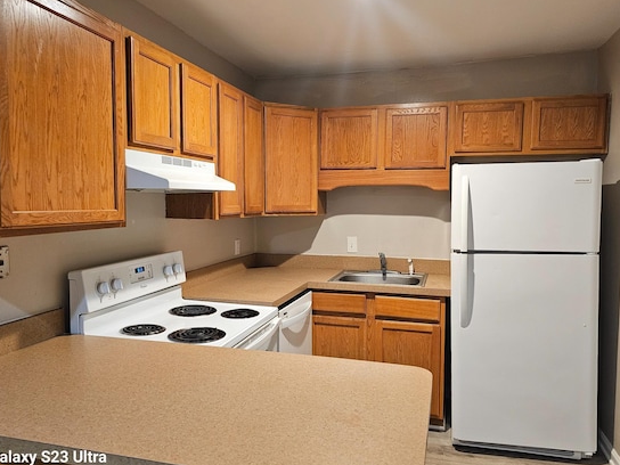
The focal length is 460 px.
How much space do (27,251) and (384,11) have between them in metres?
1.97

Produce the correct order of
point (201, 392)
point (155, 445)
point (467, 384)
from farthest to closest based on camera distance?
point (467, 384), point (201, 392), point (155, 445)

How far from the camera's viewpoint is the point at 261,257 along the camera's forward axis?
375 centimetres

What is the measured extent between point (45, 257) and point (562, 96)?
2.92 m

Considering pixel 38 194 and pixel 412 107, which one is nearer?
pixel 38 194

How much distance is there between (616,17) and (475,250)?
141cm

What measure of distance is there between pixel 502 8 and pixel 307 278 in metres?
1.95

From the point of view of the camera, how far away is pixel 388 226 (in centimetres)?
344

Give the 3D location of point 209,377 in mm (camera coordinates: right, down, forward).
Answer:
(-313, 452, 1436)

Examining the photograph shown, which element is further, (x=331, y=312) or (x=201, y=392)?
(x=331, y=312)

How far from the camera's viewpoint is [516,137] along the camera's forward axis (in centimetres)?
286

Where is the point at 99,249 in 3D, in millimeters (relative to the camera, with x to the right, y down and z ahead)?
(-959, 75, 2109)

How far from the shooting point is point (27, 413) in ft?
3.98

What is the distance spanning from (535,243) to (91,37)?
2275 mm

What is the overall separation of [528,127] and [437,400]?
5.92ft

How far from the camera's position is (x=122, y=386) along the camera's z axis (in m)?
1.37

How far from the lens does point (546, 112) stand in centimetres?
280

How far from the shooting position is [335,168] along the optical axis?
3212 mm

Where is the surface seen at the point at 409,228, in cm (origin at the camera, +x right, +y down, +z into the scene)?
(74, -3, 339)

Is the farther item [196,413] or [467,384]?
[467,384]

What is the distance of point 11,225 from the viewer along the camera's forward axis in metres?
1.30

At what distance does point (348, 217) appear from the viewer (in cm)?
353

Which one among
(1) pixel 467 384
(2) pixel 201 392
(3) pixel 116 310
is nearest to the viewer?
(2) pixel 201 392
